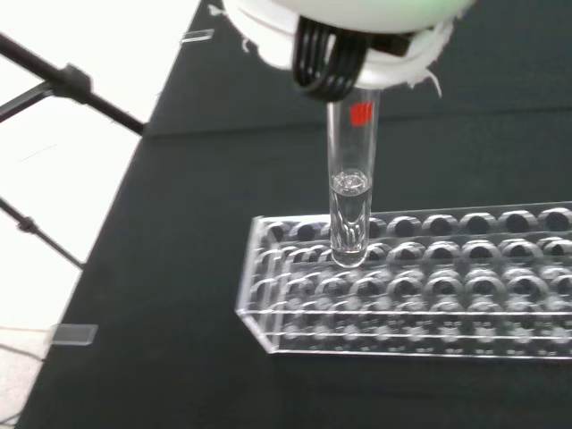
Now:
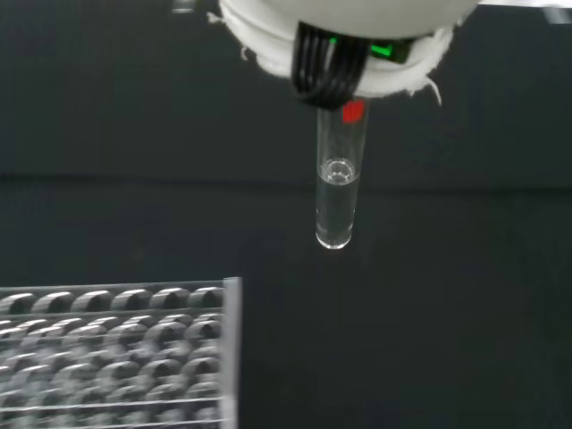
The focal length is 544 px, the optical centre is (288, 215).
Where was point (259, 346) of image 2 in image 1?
out of view
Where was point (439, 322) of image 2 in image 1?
out of view
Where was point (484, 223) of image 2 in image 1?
out of view
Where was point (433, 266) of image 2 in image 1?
out of view
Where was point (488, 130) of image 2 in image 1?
out of view
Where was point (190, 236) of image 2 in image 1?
[531, 164]
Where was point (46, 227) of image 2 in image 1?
[384, 164]
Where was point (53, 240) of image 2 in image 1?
[394, 176]
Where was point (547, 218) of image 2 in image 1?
out of view
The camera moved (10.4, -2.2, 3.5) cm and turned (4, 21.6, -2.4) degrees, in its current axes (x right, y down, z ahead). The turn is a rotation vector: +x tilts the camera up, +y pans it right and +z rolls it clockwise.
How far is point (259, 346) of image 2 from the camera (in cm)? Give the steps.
Match in image 1: out of view, so can't triangulate
Depth ≈ 40.9 cm
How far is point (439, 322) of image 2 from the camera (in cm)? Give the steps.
Match in image 1: out of view, so can't triangulate
Depth ≈ 43.1 cm
